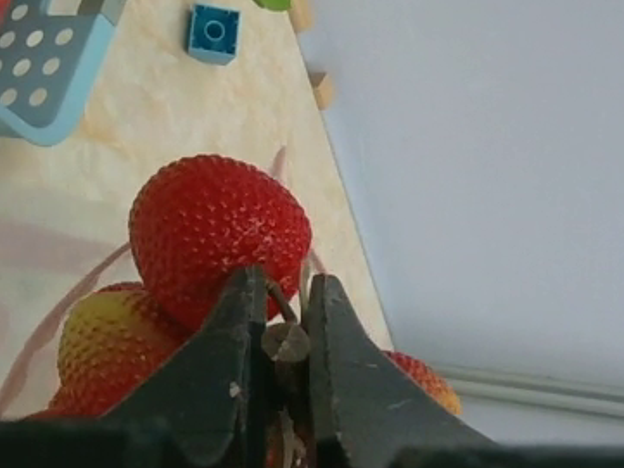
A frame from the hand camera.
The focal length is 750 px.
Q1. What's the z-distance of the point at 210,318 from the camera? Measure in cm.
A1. It's about 10.9cm away.

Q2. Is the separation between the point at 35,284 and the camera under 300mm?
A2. no

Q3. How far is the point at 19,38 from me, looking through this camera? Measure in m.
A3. About 0.305m from the camera.

